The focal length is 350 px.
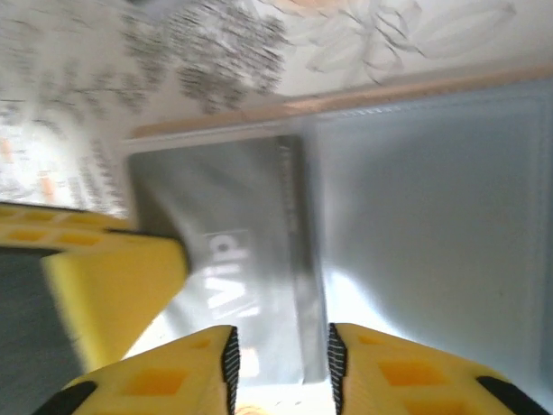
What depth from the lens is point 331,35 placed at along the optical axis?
9.8 cm

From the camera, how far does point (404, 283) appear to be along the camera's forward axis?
0.095 meters

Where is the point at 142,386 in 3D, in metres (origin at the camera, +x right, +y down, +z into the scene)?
(-0.025, 0.034, 0.067)

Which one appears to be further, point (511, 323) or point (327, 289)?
point (327, 289)

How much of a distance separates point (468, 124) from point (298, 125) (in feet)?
0.146

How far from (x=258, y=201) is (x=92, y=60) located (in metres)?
0.116

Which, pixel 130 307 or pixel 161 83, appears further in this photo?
pixel 161 83

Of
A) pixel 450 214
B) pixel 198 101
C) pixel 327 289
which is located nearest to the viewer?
pixel 450 214

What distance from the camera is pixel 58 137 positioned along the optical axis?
7.84 inches

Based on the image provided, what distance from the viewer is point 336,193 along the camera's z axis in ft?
0.328

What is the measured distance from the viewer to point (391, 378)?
2.76 inches

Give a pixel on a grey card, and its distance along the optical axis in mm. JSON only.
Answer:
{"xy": [233, 234], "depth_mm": 121}

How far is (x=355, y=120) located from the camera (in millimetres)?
92

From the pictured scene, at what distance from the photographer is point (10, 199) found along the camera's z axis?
0.861ft

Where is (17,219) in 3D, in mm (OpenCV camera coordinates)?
(-80, 4, 108)

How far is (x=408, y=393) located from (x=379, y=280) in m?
0.043

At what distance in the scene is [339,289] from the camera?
0.108 metres

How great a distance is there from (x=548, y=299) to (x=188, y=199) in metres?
0.110
